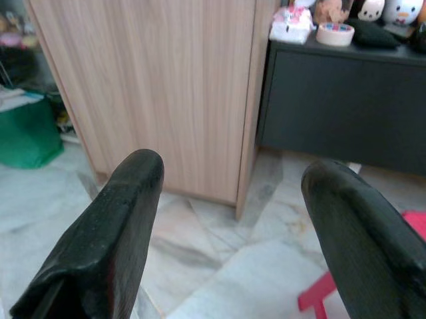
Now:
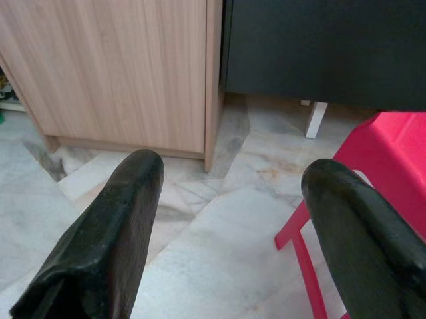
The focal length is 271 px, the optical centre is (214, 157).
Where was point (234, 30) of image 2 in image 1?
[273, 96]
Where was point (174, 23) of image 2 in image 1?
[217, 98]
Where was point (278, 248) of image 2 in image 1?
[300, 310]
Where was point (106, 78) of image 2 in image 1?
[154, 134]
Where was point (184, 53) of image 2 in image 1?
[224, 121]
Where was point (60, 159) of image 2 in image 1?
hidden
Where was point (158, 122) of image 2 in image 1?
[196, 173]
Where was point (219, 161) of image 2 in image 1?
[250, 209]
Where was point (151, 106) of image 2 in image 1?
[191, 160]
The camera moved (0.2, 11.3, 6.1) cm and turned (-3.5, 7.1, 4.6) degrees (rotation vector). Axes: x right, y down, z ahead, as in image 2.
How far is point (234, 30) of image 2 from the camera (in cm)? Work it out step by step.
Match in image 1: (273, 96)
Lens distortion: small
Corrected for the turn = (273, 96) rotated by (3.5, -7.1, -4.6) degrees = (234, 76)
Parallax in y = 76 - 30 = 46 px
Pixels from centre = 76 - 157 = -81 px
Depth = (focal length * move down - pixels from centre * move ahead) / parallax = (271 * 11.3 - (-81) * 6.1) / 46 = (3062.3 - (-494.1)) / 46 = 3556.4 / 46 = 77.3 cm
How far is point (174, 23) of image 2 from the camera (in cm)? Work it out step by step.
Match in image 1: (217, 98)
Lens distortion: small
Corrected for the turn = (217, 98) rotated by (3.5, -7.1, -4.6) degrees = (178, 81)
Parallax in y = 81 - 23 = 58 px
Pixels from centre = 81 - 157 = -76 px
Depth = (focal length * move down - pixels from centre * move ahead) / parallax = (271 * 11.3 - (-76) * 6.1) / 58 = (3062.3 - (-463.6)) / 58 = 3525.9 / 58 = 60.8 cm
